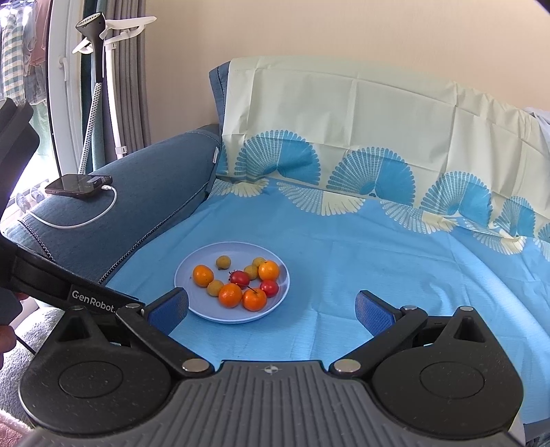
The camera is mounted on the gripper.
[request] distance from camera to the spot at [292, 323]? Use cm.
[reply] I'd say 37.5 cm.
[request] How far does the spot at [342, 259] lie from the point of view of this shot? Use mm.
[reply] Close to 511 mm.
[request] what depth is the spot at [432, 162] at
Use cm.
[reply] 63.5 cm.
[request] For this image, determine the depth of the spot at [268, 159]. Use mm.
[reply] Looks like 738 mm.
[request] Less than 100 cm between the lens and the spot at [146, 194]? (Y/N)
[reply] Y
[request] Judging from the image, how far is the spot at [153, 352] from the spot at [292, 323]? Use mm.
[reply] I get 337 mm.
